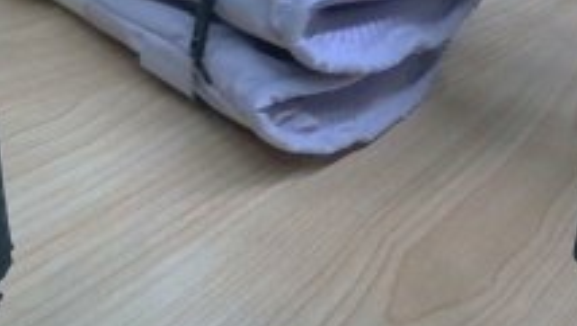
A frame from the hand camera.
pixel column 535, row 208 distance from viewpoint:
7.8 inches
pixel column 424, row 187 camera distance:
7.8 inches
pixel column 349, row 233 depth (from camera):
7.0 inches
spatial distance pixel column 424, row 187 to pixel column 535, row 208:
1.4 inches
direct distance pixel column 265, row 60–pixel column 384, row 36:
1.6 inches
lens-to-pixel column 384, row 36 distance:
7.5 inches
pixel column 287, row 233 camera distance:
6.9 inches
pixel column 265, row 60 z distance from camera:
7.1 inches
